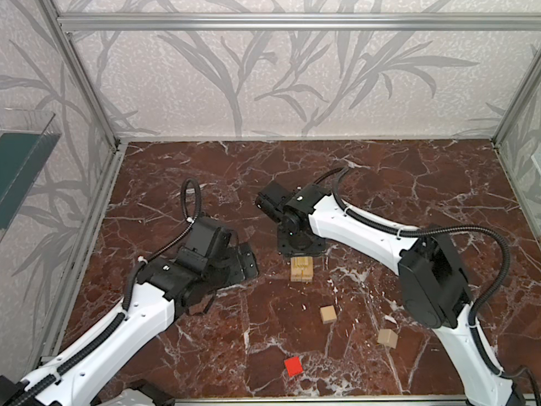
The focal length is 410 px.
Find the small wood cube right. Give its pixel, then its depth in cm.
(387, 336), 85.0 cm
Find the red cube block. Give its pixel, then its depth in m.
(294, 367), 0.819 m
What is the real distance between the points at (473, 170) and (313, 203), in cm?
68.8
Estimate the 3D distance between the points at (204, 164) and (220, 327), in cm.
48.7
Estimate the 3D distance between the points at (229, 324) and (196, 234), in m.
0.340
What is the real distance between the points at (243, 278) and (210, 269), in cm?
9.0
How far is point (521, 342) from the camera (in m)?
0.865
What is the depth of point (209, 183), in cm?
114.0
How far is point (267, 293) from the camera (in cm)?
93.3
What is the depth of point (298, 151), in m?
1.216
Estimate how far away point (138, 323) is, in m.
0.510
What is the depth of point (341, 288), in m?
0.936
